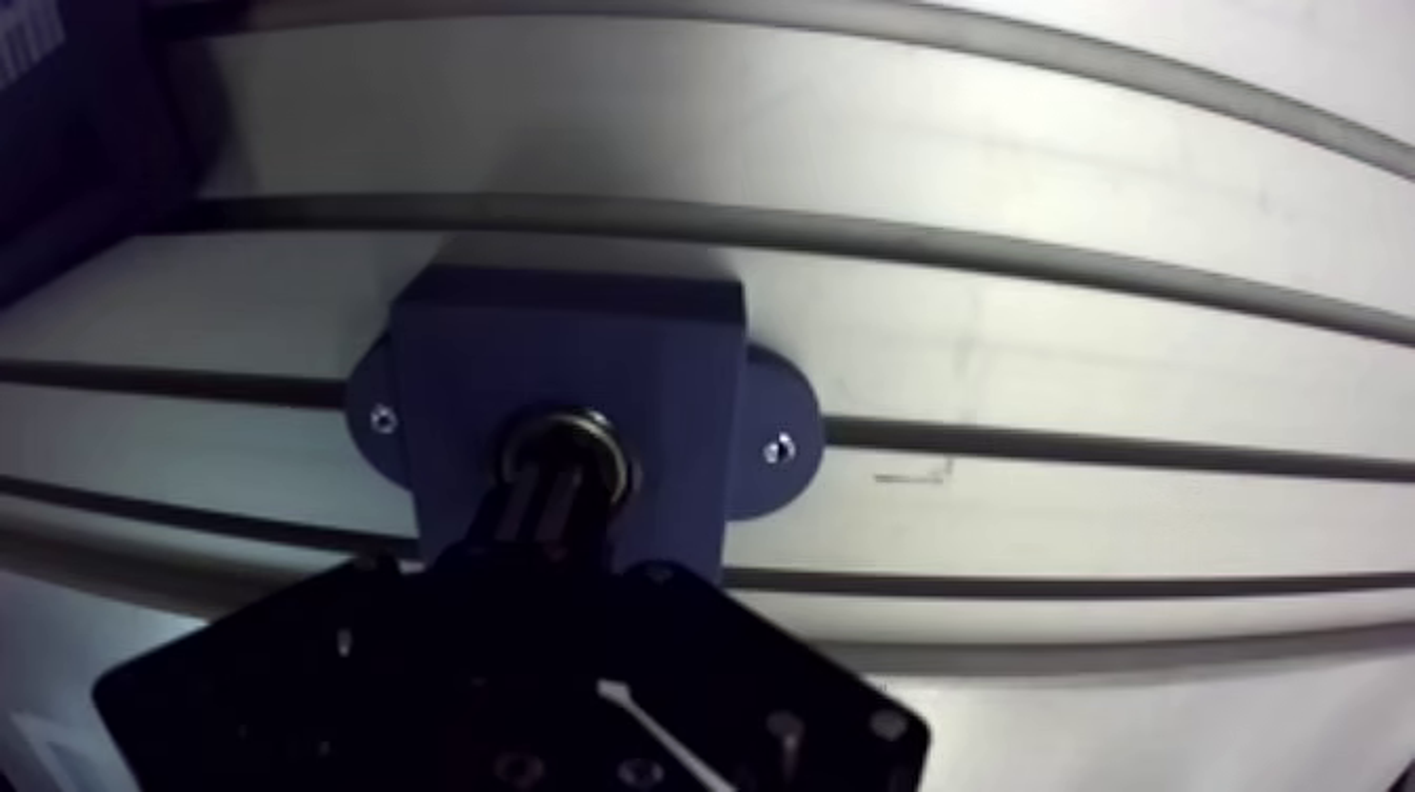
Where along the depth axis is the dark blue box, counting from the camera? It's about 156 mm away.
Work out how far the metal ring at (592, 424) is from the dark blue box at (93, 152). Around 151 mm.
